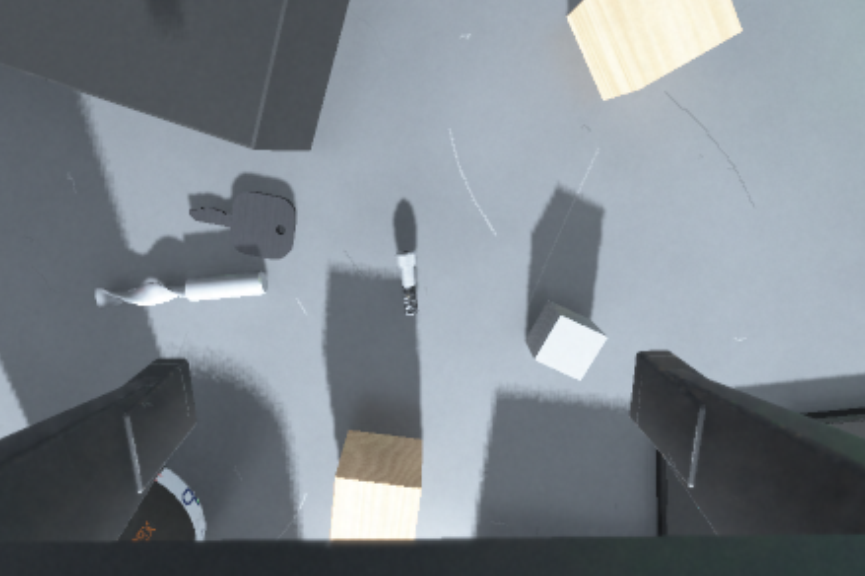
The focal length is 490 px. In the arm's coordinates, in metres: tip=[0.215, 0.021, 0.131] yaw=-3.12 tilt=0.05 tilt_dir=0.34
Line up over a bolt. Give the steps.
Bolt: pixel (408, 279)
Spot straight below the gripper: (419, 281)
Error right in the picture ≈ -0.004 m
Error up in the picture ≈ 0.003 m
Picture right, in the arm's axes = (cos(yaw), sin(yaw)) = (cos(-3.12), sin(-3.12)) = (-1.000, -0.022)
Picture up, in the arm's axes = (-sin(yaw), cos(yaw)) = (0.022, -1.000)
Move = error right × picture right + error up × picture up = -0.004 × (-1.000, -0.022) + 0.003 × (0.022, -1.000) = (0.004, -0.003) m
Goal = tip + move = (0.215, 0.021) + (0.004, -0.003) = (0.219, 0.018) m
Distance to move = √(0.004² + (-0.003)²) = 0.005 m
Already lined up (within 0.02 m)? 0.005 < 0.02, so yes
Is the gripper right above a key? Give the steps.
Key: pixel (257, 223)
Spot straight below the gripper: (419, 281)
Error right in the picture ≈ -0.067 m
Error up in the picture ≈ 0.026 m
Picture right, in the arm's axes = (cos(yaw), sin(yaw)) = (cos(-3.12), sin(-3.12)) = (-1.000, -0.022)
Picture up, in the arm's axes = (-sin(yaw), cos(yaw)) = (0.022, -1.000)
Move = error right × picture right + error up × picture up = -0.067 × (-1.000, -0.022) + 0.026 × (0.022, -1.000) = (0.068, -0.025) m
Goal = tip + move = (0.215, 0.021) + (0.068, -0.025) = (0.283, -0.004) m
Distance to move = √(0.068² + (-0.025)²) = 0.072 m
Lined up (within 0.02 m)? 0.072 ≥ 0.02, so no
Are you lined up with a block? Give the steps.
Block: pixel (564, 340)
Spot straight below the gripper: (419, 281)
Error right in the picture ≈ 0.057 m
Error up in the picture ≈ -0.018 m
Picture right, in the arm's axes = (cos(yaw), sin(yaw)) = (cos(-3.12), sin(-3.12)) = (-1.000, -0.022)
Picture up, in the arm's axes = (-sin(yaw), cos(yaw)) = (0.022, -1.000)
Move = error right × picture right + error up × picture up = 0.057 × (-1.000, -0.022) + (-0.018) × (0.022, -1.000) = (-0.057, 0.017) m
Goal = tip + move = (0.215, 0.021) + (-0.057, 0.017) = (0.158, 0.038) m
Distance to move = √((-0.057)² + 0.017²) = 0.059 m
Lined up (within 0.02 m)? 0.059 ≥ 0.02, so no
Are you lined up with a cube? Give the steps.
Cube: pixel (655, 16)
Spot straight below the gripper: (419, 281)
Error right in the picture ≈ 0.073 m
Error up in the picture ≈ 0.091 m
Picture right, in the arm's axes = (cos(yaw), sin(yaw)) = (cos(-3.12), sin(-3.12)) = (-1.000, -0.022)
Picture up, in the arm's axes = (-sin(yaw), cos(yaw)) = (0.022, -1.000)
Move = error right × picture right + error up × picture up = 0.073 × (-1.000, -0.022) + 0.091 × (0.022, -1.000) = (-0.071, -0.093) m
Goal = tip + move = (0.215, 0.021) + (-0.071, -0.093) = (0.144, -0.072) m
Distance to move = √((-0.071)² + (-0.093)²) = 0.117 m
Lined up (within 0.02 m)? 0.117 ≥ 0.02, so no
